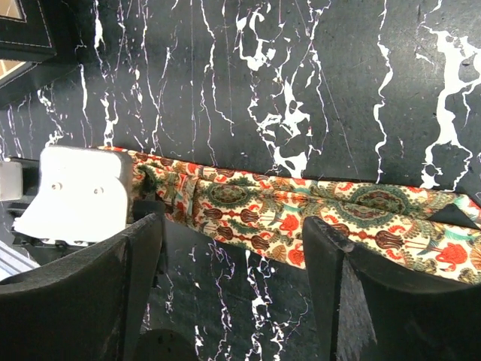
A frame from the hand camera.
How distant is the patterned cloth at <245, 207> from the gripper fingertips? About 4.4 inches
